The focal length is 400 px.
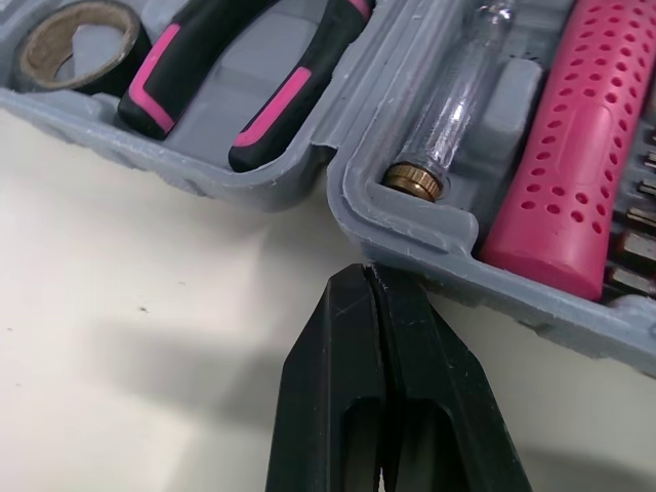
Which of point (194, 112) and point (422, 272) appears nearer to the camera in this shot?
point (422, 272)

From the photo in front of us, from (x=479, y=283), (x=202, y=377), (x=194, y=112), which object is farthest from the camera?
(x=194, y=112)

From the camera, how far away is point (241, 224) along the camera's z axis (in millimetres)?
112

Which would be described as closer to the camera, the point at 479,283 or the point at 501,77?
the point at 479,283

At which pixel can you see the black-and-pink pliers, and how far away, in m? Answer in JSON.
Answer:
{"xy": [278, 97], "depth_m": 0.100}

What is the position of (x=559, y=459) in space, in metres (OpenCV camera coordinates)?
(0.047, 0.044, 0.082)

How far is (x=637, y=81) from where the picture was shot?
9.3cm

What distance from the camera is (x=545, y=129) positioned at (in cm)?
9.2

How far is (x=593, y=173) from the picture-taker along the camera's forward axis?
3.24 inches

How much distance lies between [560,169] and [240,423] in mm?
89

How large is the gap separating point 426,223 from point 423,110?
0.036m

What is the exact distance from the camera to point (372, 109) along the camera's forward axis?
0.092m

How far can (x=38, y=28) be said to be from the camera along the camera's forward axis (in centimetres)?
12.5

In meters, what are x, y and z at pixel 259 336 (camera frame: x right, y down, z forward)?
(-0.017, 0.023, 0.100)

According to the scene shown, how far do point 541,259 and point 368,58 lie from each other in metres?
0.061

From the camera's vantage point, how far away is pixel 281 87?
0.102 meters

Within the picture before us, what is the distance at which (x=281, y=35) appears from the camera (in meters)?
0.126
